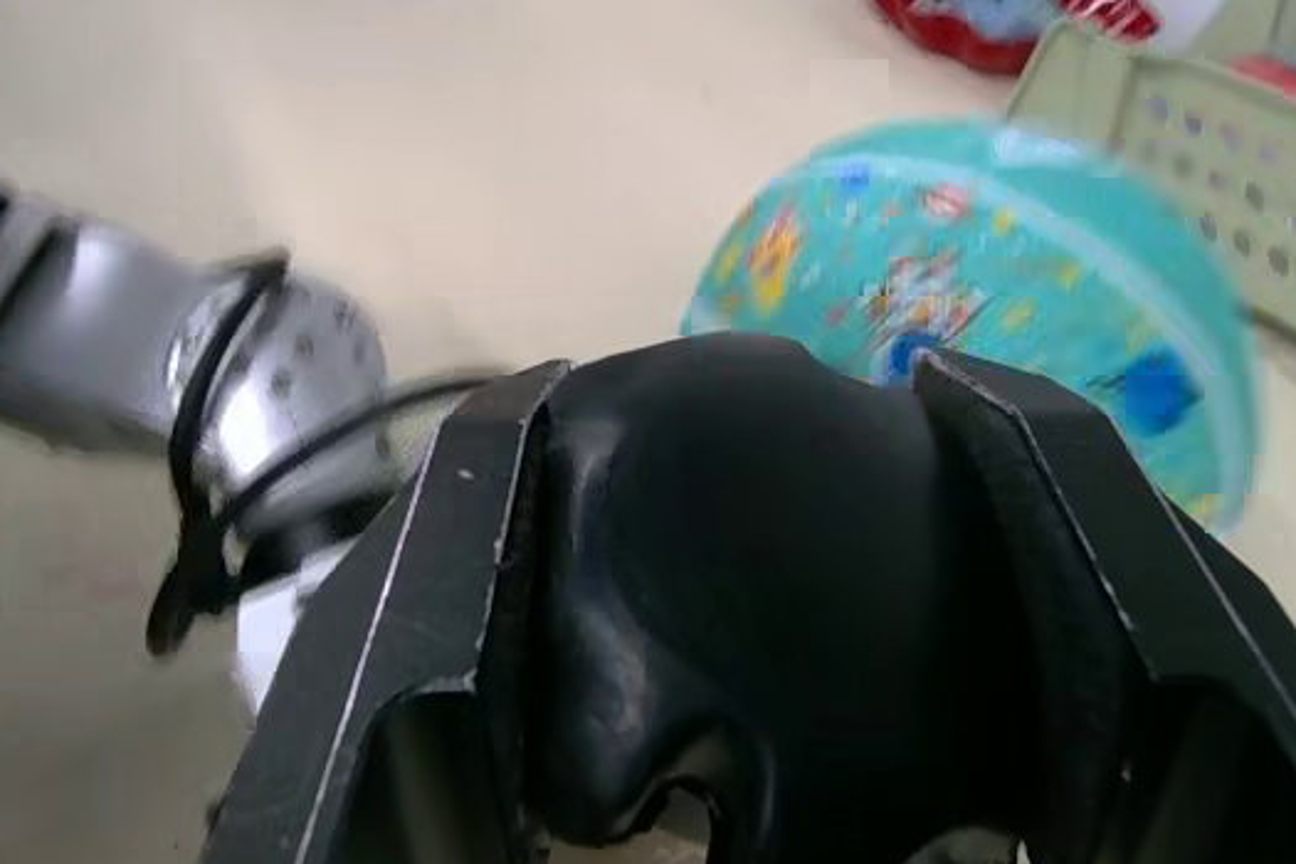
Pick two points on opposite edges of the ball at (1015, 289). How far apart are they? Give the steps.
Actual size ≈ 14.1 cm
Opposite edges: (761, 193), (1256, 380)
Size in pixels = sqrt((1256 - 761)^2 + (380 - 193)^2) = 529 px
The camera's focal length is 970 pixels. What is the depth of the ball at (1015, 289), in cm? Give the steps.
Distance from the camera = focal length * actual size / size in pixels = 970 * 14.1 / 529 = 25.9 cm
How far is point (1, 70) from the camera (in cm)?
53.7
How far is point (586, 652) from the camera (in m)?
0.064
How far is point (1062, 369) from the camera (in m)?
0.229
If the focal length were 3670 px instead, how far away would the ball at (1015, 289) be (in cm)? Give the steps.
Distance from the camera = focal length * actual size / size in pixels = 3670 * 14.1 / 529 = 97.8 cm
